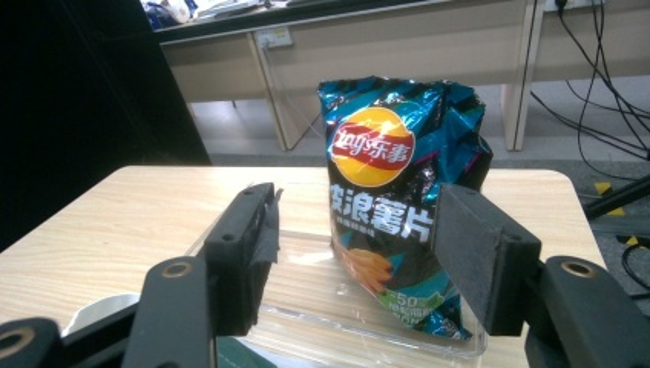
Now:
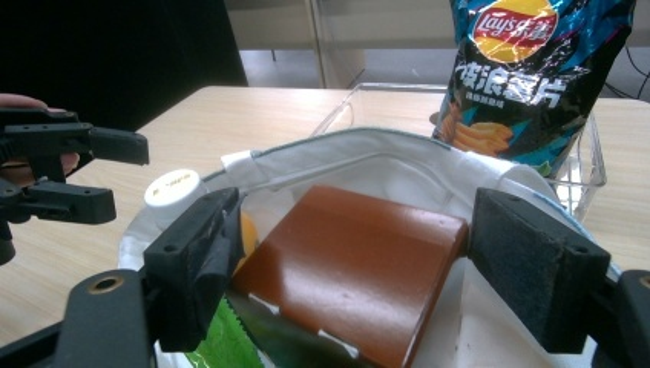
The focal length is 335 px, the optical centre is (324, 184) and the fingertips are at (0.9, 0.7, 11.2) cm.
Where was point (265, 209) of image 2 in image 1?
out of view
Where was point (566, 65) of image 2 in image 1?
[431, 193]
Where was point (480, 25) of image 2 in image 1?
[338, 142]
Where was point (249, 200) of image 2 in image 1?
out of view
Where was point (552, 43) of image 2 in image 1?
[414, 166]
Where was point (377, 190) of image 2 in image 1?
out of view
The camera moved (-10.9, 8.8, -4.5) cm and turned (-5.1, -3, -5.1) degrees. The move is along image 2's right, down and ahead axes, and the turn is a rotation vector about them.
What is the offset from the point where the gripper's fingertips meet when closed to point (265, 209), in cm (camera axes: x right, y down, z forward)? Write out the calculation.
In image 1: out of view, so can't triangulate
Depth by eye ≈ 28.2 cm
Right of the camera = (x - centre x) · depth / focal length = (265 - 324) · 28.2 / 335 = -5.0 cm
Down from the camera = (y - centre y) · depth / focal length = (209 - 184) · 28.2 / 335 = 2.1 cm
Offset = (right, down, depth) - fingertips = (-5.0, 2.1, 28.2) - (0.9, 0.7, 11.2) = (-5.9, 1.4, 17.0) cm
Is that point where the fingertips would close? no
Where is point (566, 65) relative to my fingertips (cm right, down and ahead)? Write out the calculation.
In image 1: (431, 193)
Lens distortion: small
With the camera's turn undone = (431, 193) rotated by (5.1, 3, 5.1) degrees = (451, 174)
Shift in x = 451 - 566 = -115 px
Pixels from centre = 451 - 324 = 127 px
Depth = (focal length · move right - pixels from centre · move ahead) / shift = (335 · (-10.9) - 127 · (-4.5)) / (-115) = (-3651.5 - (-571.5)) / (-115) = -3080 / (-115) = 26.8 cm
Right of the camera ≈ 19.5 cm
Down from the camera ≈ -9.7 cm
Offset = (right, down, depth) - fingertips = (19.5, -9.7, 26.8) - (0.9, 0.7, 11.2) = (18.6, -10.4, 15.6) cm
Is that point where the fingertips would close? no
